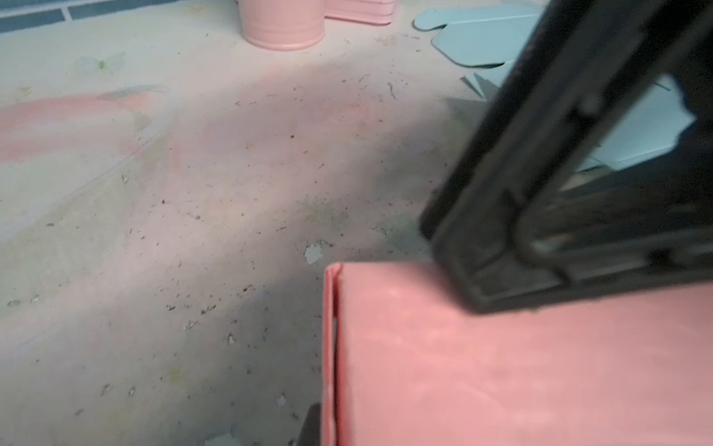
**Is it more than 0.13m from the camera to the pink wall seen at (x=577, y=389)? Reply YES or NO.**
NO

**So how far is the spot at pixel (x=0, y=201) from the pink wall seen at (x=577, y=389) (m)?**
It's about 0.299m.

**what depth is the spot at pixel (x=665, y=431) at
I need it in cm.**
Roughly 7.6cm from the viewpoint.

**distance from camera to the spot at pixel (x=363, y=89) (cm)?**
I'd say 32.4cm.

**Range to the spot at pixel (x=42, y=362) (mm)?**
I'd say 150mm.

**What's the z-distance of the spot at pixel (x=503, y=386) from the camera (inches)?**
Roughly 2.9in.

